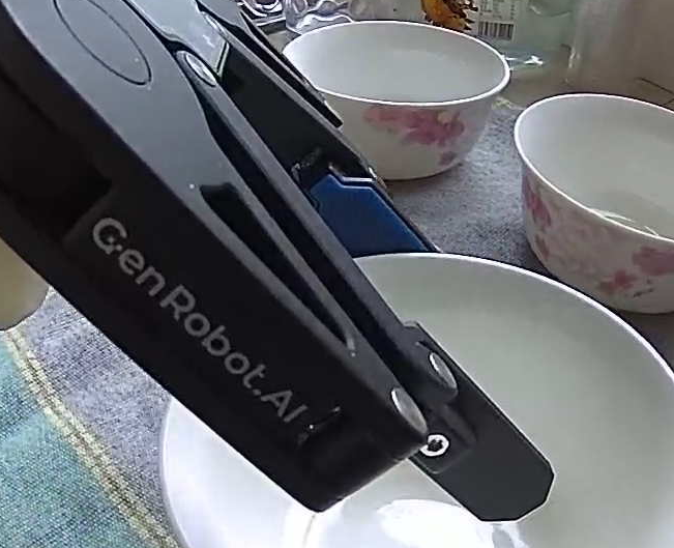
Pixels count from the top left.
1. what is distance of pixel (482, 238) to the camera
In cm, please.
31.9
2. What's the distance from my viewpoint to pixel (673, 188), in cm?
32.0
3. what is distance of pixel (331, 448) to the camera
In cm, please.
8.7
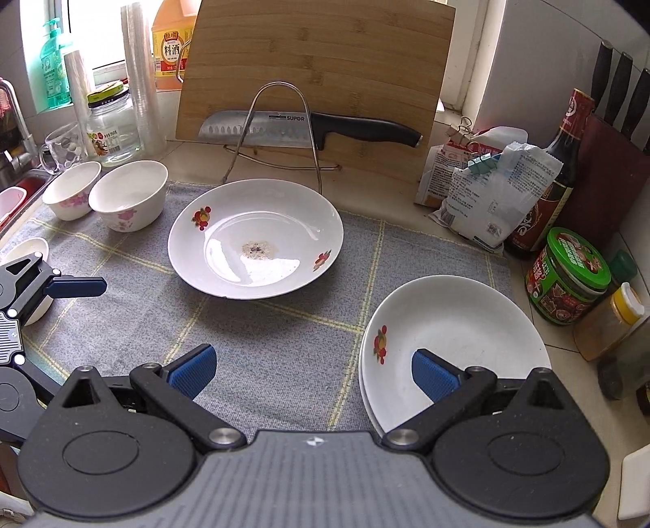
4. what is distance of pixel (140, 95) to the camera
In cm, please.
37.7
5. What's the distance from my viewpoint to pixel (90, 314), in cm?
25.2
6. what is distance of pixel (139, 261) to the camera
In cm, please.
30.2
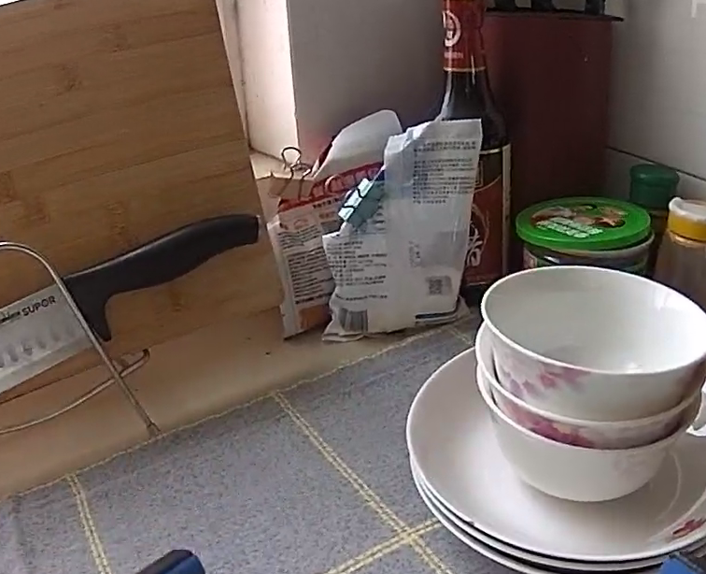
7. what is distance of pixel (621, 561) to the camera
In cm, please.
25.3
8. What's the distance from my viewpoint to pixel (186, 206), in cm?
44.7
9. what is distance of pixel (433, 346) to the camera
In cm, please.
49.6
